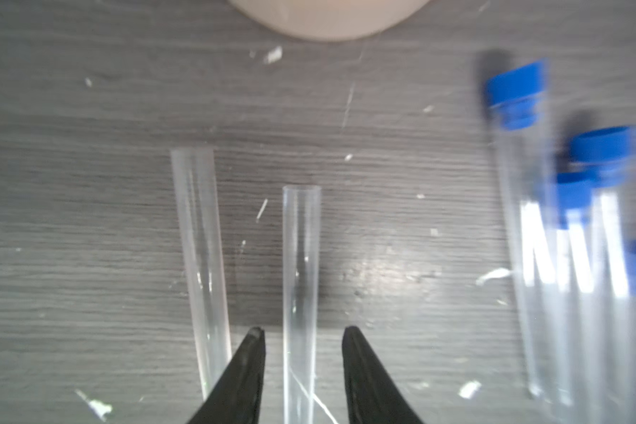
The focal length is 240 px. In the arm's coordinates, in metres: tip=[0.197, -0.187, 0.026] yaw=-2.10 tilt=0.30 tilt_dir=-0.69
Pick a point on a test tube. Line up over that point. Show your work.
Test tube: pixel (192, 161)
Where the gripper would land: (295, 314)
Error right in the image ≈ -0.042 m
Error up in the image ≈ 0.067 m
Image right, in the arm's axes = (cos(yaw), sin(yaw)) = (cos(-2.10), sin(-2.10)) = (-0.505, -0.863)
Image up, in the arm's axes = (-sin(yaw), cos(yaw)) = (0.863, -0.505)
Move = error right × image right + error up × image up = -0.042 × (-0.505, -0.863) + 0.067 × (0.863, -0.505) = (0.079, 0.002) m
Target = tip + move = (0.197, -0.187) + (0.079, 0.002) = (0.276, -0.185) m
Length of the move = √(0.079² + 0.002²) = 0.079 m
Already lined up (within 0.02 m)? 0.079 ≥ 0.02, so no
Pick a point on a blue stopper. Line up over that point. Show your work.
Blue stopper: pixel (575, 183)
Where the gripper would land: (295, 314)
Error right in the image ≈ 0.107 m
Error up in the image ≈ 0.058 m
Image right, in the arm's axes = (cos(yaw), sin(yaw)) = (cos(-2.10), sin(-2.10)) = (-0.505, -0.863)
Image up, in the arm's axes = (-sin(yaw), cos(yaw)) = (0.863, -0.505)
Move = error right × image right + error up × image up = 0.107 × (-0.505, -0.863) + 0.058 × (0.863, -0.505) = (-0.004, -0.122) m
Target = tip + move = (0.197, -0.187) + (-0.004, -0.122) = (0.193, -0.309) m
Length of the move = √((-0.004)² + (-0.122)²) = 0.122 m
Already lined up (within 0.02 m)? 0.122 ≥ 0.02, so no
